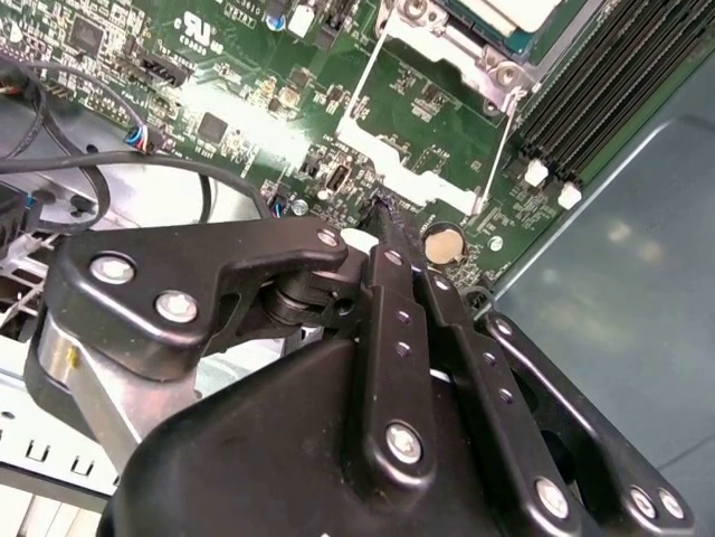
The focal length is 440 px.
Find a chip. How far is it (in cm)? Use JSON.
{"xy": [85, 38], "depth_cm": 18.0}
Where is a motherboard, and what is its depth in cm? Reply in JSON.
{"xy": [475, 111], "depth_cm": 19.5}
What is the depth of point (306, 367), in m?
0.081
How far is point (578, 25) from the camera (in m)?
0.176
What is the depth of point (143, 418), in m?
0.066
